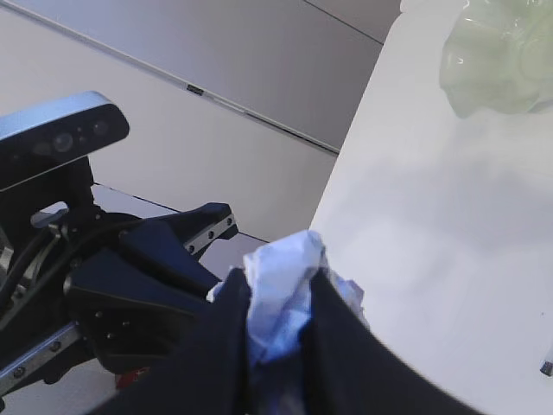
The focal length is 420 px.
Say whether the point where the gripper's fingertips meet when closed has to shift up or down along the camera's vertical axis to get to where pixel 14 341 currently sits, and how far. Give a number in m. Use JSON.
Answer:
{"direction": "down", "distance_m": 0.039}

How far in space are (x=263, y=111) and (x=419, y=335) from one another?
3.411ft

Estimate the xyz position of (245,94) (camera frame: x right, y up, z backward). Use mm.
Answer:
(-106, 320, -1382)

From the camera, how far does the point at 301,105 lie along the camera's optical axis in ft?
4.76

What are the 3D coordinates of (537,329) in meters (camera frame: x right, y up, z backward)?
(0.217, -0.114, -0.357)

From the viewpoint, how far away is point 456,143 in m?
0.54

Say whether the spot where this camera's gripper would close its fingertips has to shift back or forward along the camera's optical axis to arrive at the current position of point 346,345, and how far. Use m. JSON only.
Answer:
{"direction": "back", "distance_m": 0.042}

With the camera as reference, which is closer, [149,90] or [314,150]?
[149,90]

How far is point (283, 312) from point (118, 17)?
1.35 meters

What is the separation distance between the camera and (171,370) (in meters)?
0.07

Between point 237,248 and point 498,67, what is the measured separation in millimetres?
1156

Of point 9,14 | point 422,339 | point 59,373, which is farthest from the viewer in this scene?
point 9,14

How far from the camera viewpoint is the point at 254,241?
1550mm

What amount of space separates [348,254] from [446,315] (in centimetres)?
24.1

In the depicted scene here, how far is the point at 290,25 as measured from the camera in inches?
56.16

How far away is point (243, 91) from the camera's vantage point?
54.24 inches

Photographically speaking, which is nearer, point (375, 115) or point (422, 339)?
point (422, 339)

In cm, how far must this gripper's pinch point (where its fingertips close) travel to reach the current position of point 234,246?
142.2

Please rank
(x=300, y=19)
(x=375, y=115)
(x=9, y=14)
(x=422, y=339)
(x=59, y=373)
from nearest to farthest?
1. (x=59, y=373)
2. (x=422, y=339)
3. (x=375, y=115)
4. (x=9, y=14)
5. (x=300, y=19)

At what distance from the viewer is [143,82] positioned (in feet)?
4.21

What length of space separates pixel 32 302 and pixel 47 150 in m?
0.07

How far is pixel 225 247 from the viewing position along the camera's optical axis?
1514mm

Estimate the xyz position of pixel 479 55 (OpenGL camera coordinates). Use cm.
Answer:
(24.3, 16.6, -51.7)

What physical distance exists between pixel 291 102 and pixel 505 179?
3.449ft

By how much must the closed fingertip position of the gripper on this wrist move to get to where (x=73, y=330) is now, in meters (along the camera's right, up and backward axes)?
(-0.092, -0.038, -0.075)

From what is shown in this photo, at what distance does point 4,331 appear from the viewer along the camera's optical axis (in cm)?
18.2

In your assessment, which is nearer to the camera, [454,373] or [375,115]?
[454,373]
